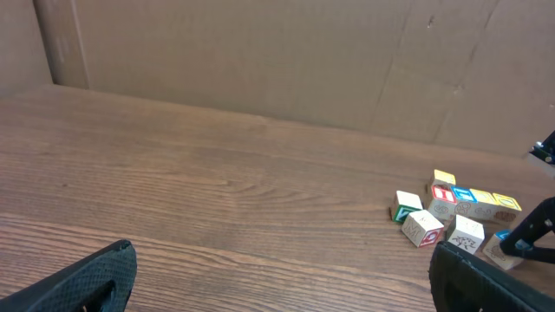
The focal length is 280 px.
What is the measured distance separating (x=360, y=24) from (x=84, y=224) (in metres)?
0.527

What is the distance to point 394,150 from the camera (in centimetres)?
56.3

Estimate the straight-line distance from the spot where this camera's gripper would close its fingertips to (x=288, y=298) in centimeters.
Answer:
19.4

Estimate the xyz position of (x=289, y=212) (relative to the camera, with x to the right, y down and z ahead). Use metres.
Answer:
(0.014, 0.072, 0.365)

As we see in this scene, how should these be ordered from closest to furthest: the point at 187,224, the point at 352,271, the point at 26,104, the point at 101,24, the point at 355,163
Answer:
the point at 352,271 → the point at 187,224 → the point at 355,163 → the point at 26,104 → the point at 101,24

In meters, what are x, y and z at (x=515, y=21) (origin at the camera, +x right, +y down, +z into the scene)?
(0.418, -0.239, 0.492)

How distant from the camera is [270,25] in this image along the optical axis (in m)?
0.534

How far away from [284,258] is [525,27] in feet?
1.912

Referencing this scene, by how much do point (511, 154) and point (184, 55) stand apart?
0.738 meters

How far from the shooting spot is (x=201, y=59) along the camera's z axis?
1.904 ft

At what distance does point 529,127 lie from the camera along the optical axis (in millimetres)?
581

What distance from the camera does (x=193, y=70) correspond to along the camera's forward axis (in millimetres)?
594

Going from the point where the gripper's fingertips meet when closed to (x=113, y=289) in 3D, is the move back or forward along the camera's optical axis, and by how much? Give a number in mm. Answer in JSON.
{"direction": "back", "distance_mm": 18}

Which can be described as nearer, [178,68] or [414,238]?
[414,238]

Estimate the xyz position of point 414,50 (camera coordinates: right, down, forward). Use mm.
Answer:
(259, -201, 529)

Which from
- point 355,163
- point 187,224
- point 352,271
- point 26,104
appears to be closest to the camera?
point 352,271

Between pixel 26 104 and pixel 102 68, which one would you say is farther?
pixel 102 68

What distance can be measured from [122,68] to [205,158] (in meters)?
0.335

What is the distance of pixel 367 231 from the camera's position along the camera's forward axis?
35.3cm

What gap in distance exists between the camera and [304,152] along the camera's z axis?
0.505 m

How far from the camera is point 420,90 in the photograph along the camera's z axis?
56.5 cm

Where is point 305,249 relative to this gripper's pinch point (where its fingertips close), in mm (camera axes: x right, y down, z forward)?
(32, 70, 221)

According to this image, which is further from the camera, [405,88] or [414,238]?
[405,88]

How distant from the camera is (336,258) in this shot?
0.310 metres

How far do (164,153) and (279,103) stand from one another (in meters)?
0.270

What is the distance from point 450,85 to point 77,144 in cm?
67.8

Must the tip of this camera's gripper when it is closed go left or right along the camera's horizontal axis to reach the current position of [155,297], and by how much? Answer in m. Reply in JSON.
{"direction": "left", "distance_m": 0.107}
